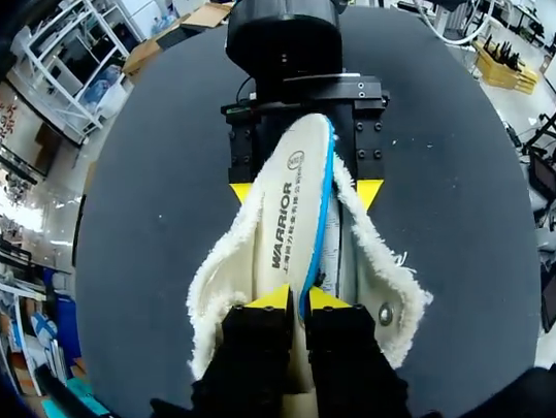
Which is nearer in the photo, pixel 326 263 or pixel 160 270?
pixel 326 263

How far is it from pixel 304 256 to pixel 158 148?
264 millimetres

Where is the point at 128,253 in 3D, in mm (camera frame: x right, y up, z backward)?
(-188, -55, -221)

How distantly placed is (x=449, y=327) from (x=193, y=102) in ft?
1.33

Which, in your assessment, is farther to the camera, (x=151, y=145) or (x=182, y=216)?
(x=151, y=145)

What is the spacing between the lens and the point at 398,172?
176mm

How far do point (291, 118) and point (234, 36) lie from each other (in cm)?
14.1

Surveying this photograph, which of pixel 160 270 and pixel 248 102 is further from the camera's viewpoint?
pixel 160 270

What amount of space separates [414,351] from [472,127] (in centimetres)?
25.4

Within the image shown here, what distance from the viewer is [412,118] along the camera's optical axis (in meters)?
0.19

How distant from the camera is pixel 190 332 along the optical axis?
174mm

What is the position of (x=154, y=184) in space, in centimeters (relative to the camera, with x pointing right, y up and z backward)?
(-15.7, 3.0, -24.2)

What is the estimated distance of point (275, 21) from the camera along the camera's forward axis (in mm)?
72

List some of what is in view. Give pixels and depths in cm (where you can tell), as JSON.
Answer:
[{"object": "insole", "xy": [293, 203], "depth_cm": 12.0}, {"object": "fleece collar", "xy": [381, 270]}]

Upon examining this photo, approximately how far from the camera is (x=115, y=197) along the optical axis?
0.26 metres

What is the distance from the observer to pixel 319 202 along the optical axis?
0.11 metres

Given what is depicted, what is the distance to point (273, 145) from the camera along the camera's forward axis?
0.21 meters

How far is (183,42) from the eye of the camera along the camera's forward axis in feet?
1.35
